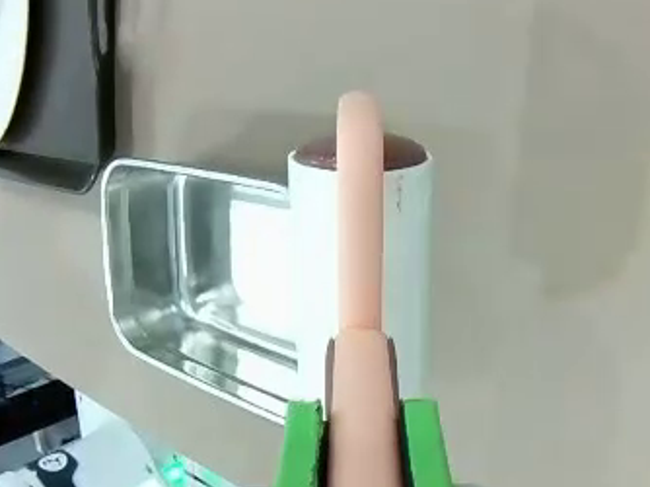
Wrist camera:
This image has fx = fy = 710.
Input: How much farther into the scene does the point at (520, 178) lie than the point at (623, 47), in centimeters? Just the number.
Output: 4.3
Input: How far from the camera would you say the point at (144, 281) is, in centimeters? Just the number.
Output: 45.9
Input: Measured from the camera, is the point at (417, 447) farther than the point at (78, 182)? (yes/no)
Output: No.
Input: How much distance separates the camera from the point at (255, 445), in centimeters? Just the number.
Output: 46.9
